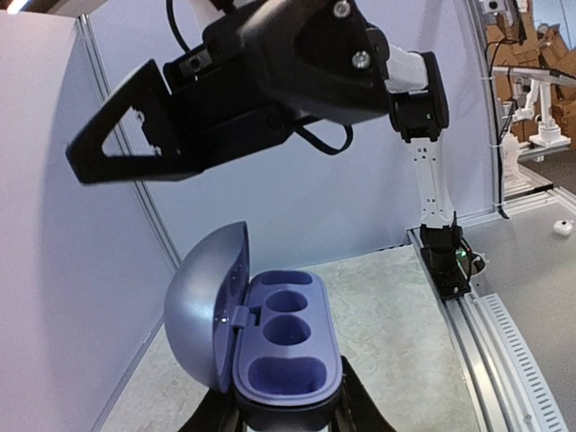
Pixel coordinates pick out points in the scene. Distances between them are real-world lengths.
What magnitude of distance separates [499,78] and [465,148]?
0.22 m

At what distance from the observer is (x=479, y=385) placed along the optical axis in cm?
35.5

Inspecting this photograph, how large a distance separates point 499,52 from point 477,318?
0.64 meters

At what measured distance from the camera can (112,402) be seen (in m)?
0.53

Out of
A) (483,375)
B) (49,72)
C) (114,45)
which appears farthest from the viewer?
(114,45)

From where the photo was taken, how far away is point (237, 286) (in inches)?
3.41

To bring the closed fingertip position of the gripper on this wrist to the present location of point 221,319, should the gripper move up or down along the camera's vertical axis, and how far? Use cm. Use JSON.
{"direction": "up", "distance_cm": 2.7}

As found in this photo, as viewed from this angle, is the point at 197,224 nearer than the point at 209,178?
No

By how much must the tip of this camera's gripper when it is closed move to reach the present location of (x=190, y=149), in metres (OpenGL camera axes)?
(-0.049, 0.084, -0.059)

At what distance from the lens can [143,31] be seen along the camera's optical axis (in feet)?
2.28

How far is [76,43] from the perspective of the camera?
2.190ft

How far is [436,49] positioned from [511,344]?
668 millimetres

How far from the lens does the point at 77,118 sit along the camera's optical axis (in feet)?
2.20

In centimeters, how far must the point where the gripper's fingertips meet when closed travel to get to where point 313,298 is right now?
2.7

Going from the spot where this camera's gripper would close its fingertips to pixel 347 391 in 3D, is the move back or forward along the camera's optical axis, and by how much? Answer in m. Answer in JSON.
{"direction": "back", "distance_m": 0.023}

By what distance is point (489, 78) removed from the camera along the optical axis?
60.8 centimetres

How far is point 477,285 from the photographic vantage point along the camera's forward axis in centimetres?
54.6

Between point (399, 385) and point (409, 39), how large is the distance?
0.74m

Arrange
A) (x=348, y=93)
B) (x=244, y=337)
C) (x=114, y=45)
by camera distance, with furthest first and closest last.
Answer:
(x=114, y=45)
(x=348, y=93)
(x=244, y=337)

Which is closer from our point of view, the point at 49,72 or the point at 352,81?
the point at 352,81

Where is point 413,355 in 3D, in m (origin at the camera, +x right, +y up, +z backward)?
(0.223, -0.252, -0.462)

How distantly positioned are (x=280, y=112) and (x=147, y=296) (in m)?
0.83

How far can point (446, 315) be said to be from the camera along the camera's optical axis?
0.52m

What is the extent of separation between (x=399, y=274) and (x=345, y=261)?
0.546 ft

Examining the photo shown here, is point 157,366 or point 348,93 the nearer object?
point 348,93

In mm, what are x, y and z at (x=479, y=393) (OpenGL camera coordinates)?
(293, -276, -343)

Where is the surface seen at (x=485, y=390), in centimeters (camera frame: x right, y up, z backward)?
(30.5, -27.3, -34.3)
